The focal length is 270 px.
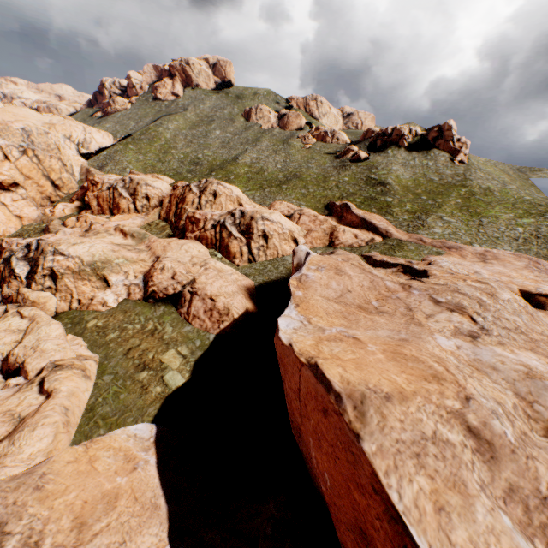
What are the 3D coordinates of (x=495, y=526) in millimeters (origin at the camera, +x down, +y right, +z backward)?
(7938, 6967, -8625)

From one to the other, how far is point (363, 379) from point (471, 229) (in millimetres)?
41472

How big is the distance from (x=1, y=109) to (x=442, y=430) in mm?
101688

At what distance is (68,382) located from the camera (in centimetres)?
2048

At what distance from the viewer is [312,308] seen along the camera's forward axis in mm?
19906

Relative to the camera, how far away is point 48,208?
187 feet

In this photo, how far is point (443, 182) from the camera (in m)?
57.7

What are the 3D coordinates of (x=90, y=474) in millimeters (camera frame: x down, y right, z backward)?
(10465, -9573, -14281)

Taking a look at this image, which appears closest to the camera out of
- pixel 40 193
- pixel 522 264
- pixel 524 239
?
pixel 522 264

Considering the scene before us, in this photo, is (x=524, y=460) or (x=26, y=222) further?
(x=26, y=222)

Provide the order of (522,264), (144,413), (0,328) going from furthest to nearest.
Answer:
(522,264), (0,328), (144,413)

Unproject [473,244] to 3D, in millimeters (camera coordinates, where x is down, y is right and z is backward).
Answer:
(-4178, 28154, -38750)

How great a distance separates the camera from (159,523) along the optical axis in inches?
520

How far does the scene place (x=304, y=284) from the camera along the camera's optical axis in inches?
951

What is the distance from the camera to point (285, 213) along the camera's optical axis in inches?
1890

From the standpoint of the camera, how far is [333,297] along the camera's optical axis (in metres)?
23.2

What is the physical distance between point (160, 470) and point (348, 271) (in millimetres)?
20382

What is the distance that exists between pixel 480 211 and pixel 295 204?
32.3 metres

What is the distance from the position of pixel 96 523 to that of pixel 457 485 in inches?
582

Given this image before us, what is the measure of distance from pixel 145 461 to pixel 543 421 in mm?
21041

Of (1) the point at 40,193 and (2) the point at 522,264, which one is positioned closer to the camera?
(2) the point at 522,264

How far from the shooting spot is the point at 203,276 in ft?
105
